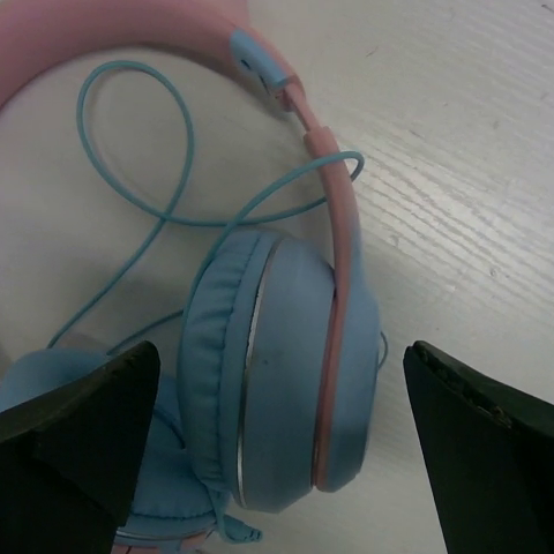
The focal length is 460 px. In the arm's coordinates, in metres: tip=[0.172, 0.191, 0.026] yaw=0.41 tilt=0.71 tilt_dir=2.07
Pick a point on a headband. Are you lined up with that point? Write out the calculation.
Headband: pixel (52, 35)
Where the gripper would land if lowered vertically: (281, 351)
Error right in the image ≈ -0.086 m
Error up in the image ≈ 0.110 m
Image right, in the arm's axes = (cos(yaw), sin(yaw)) = (cos(0.41), sin(0.41)) = (0.917, 0.399)
Image up, in the arm's axes = (-sin(yaw), cos(yaw)) = (-0.399, 0.917)
Move = error right * image right + error up * image up = -0.086 * (0.917, 0.399) + 0.110 * (-0.399, 0.917) = (-0.123, 0.067) m
Target = tip + move = (0.172, 0.191) + (-0.123, 0.067) = (0.049, 0.258) m
Length of the move = sqrt((-0.123)^2 + 0.067^2) = 0.140 m
Lined up (within 0.02 m)? 0.140 >= 0.02, so no
